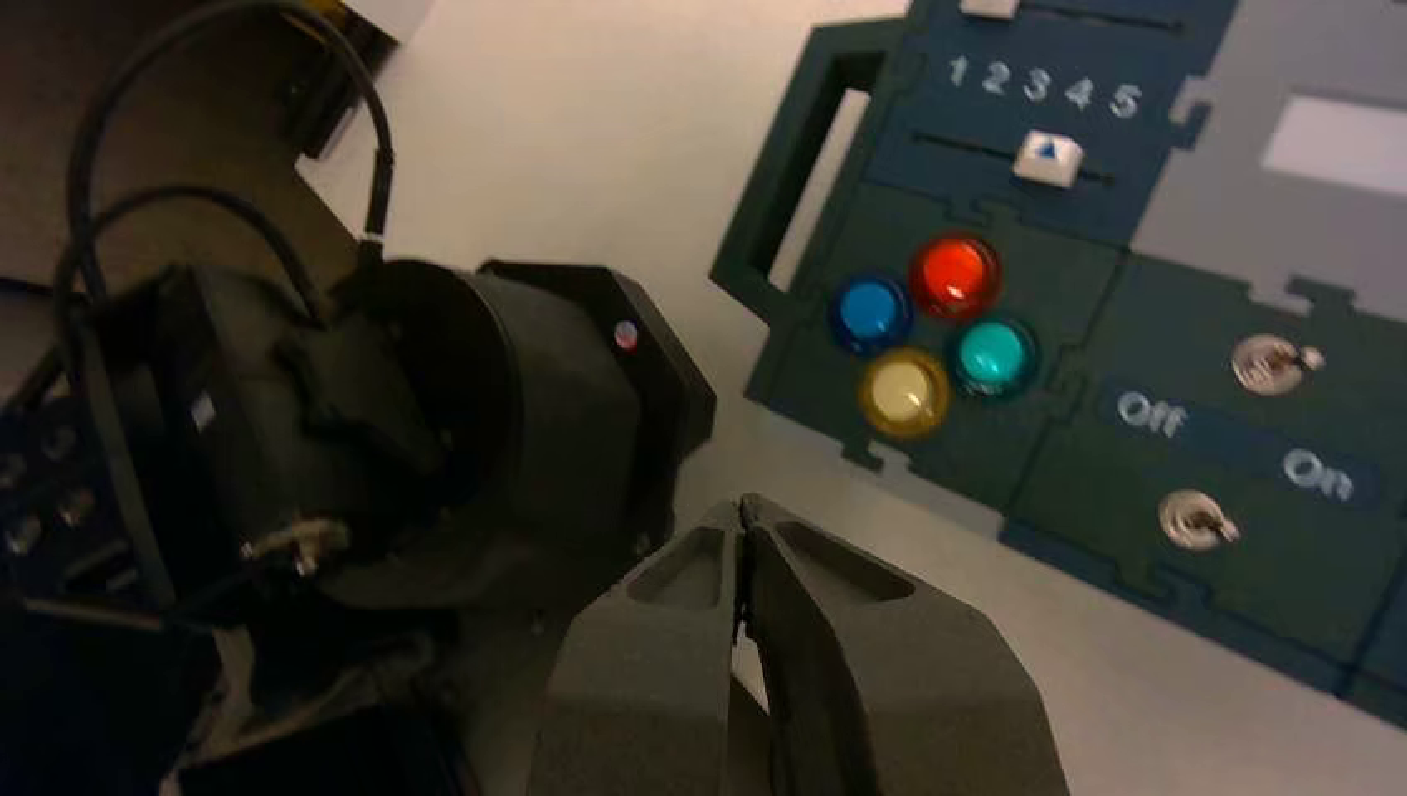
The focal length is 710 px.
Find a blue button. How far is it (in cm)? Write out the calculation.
Pixel: (871, 315)
Edges: (833, 326), (907, 301)
Size in the image = √((907 - 833)² + (326 - 301)²) = 78 px
Actual size ≈ 2.9 cm
Distance = focal length · actual size / size in the image = 710 · 2.9 / 78 = 26.4 cm
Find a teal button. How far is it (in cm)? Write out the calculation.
Pixel: (994, 349)
Edges: (994, 322), (994, 393)
Size in the image = 393 - 322 = 71 px
Actual size ≈ 2.5 cm
Distance = focal length · actual size / size in the image = 710 · 2.5 / 71 = 25.0 cm
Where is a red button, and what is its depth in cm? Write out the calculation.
Pixel: (954, 274)
Edges: (910, 278), (999, 278)
Size in the image = 999 - 910 = 89 px
Actual size ≈ 3.1 cm
Distance = focal length · actual size / size in the image = 710 · 3.1 / 89 = 24.7 cm
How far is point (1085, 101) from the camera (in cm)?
25.0
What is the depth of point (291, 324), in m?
0.21
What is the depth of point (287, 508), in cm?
18.0
